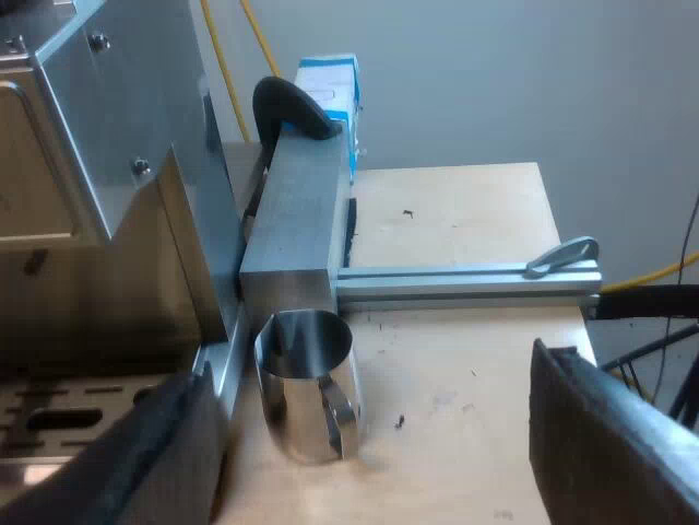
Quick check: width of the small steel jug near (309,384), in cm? about 6.9 cm
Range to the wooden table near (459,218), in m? about 0.744 m
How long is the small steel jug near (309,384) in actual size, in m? about 0.113 m
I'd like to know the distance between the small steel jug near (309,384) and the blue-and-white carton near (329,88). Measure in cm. about 53.3 cm
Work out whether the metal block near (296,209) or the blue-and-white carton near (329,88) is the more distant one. the blue-and-white carton
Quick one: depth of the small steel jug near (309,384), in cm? about 44.7 cm
